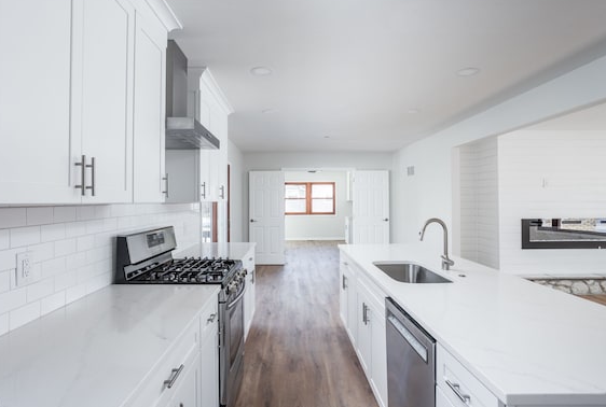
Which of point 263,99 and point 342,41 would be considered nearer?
point 342,41

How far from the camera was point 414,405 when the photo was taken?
4.88ft

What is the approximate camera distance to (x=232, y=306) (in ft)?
6.67

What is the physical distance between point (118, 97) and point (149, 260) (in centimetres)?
118

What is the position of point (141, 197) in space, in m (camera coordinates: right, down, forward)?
(-0.79, -0.03, 1.59)

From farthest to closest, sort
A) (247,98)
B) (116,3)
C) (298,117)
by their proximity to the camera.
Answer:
(298,117), (247,98), (116,3)

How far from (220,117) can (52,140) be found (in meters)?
2.55

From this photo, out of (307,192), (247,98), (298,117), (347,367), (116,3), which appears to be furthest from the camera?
(307,192)

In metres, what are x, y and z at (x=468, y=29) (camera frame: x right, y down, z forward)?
(1.03, -1.09, 2.07)

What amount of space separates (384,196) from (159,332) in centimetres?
683

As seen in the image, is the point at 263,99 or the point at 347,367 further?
the point at 263,99

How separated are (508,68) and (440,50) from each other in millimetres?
787

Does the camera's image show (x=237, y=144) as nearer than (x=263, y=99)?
No

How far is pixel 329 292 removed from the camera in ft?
16.2

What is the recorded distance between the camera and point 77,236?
158 centimetres

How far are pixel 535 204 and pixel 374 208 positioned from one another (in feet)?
10.2

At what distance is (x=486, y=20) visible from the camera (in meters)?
1.97

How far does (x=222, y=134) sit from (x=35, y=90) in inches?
105

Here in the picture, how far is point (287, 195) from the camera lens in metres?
11.1

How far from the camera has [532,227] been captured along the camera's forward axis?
501 centimetres

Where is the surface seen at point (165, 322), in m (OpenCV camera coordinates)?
(-0.54, 0.46, 1.28)

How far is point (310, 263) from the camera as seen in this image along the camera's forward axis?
7.26m

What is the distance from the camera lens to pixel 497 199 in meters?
5.02
